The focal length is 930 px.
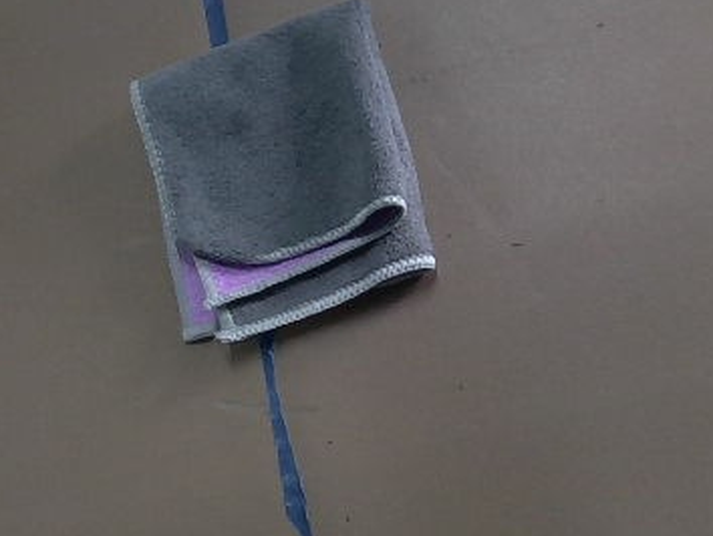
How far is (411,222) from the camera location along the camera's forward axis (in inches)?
15.74

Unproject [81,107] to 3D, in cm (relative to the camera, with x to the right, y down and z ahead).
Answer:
(-13.7, -8.0, 47.3)

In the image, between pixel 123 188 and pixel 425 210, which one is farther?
pixel 123 188

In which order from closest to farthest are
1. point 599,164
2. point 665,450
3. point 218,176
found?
point 665,450 → point 599,164 → point 218,176

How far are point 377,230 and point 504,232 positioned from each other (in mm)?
56

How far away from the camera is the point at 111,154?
18.20 inches

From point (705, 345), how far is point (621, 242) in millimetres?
54

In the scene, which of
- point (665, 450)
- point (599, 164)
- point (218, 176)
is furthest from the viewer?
point (218, 176)

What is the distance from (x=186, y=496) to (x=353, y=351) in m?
0.099

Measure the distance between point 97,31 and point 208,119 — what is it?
0.093 metres

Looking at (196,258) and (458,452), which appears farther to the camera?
(196,258)

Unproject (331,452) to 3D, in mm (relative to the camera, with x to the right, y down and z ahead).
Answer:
(-11, 80, 398)

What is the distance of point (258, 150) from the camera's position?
0.428 m

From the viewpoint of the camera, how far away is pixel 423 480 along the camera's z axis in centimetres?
38.5

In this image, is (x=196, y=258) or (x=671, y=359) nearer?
(x=671, y=359)

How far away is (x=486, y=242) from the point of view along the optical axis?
0.404 metres

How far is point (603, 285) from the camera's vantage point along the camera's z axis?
387 mm

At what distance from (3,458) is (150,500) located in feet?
0.258

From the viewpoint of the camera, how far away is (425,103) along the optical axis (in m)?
0.427

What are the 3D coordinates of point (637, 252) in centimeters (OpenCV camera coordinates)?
(11.7, -0.6, 38.7)

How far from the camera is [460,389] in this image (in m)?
0.391

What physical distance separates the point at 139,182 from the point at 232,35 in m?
0.085

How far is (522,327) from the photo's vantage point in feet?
1.284
